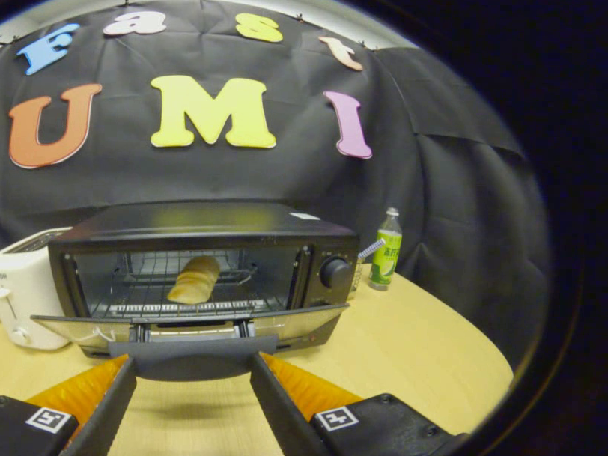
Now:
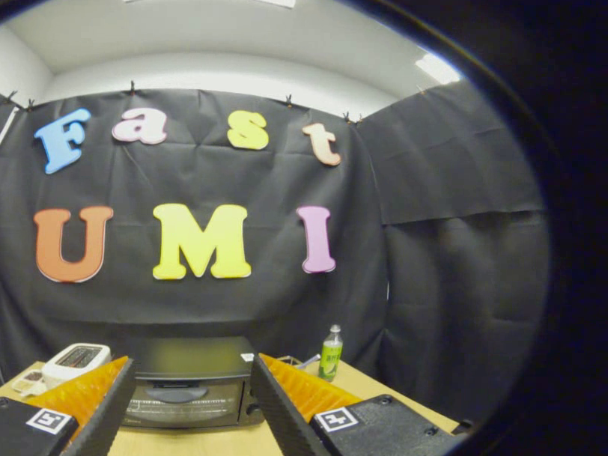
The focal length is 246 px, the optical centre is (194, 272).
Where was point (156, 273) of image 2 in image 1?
[155, 140]
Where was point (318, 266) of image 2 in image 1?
[354, 150]
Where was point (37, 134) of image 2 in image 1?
[20, 52]
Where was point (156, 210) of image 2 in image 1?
[154, 81]
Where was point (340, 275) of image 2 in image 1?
[375, 171]
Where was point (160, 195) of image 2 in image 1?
[160, 70]
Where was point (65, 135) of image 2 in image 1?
[50, 44]
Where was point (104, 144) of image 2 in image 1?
[93, 41]
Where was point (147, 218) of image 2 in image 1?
[143, 88]
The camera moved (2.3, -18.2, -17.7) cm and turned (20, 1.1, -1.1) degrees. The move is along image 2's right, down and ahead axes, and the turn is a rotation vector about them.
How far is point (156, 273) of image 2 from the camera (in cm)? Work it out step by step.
Match in image 1: (155, 140)
Lens distortion: too large to triangulate
Estimated depth ≈ 82.9 cm
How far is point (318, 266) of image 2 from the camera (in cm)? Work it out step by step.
Match in image 1: (354, 150)
Lens distortion: too large to triangulate
Estimated depth ≈ 87.7 cm
